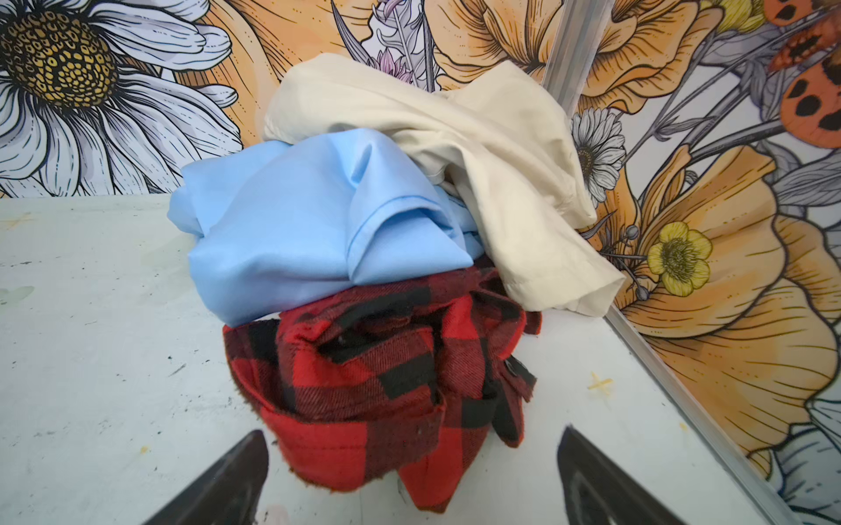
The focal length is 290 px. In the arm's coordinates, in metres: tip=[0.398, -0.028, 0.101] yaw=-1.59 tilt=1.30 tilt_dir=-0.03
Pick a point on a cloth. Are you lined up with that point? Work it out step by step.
Cloth: at (381, 378)
Going straight down, the gripper lands at: (406, 464)
Error right in the image ≈ -0.012 m
Error up in the image ≈ 0.029 m
Image right, in the arm's axes = (cos(yaw), sin(yaw)) = (cos(-1.59), sin(-1.59)) = (-0.019, -1.000)
Image up, in the arm's axes = (-sin(yaw), cos(yaw)) = (1.000, -0.019)
Move = error right × image right + error up × image up = -0.012 × (-0.019, -1.000) + 0.029 × (1.000, -0.019) = (0.029, 0.011) m
Goal = tip + move = (0.398, -0.028) + (0.029, 0.011) = (0.427, -0.017) m
Distance to move = √(0.029² + 0.011²) = 0.031 m
Lined up (within 0.02 m)? 0.031 ≥ 0.02, so no
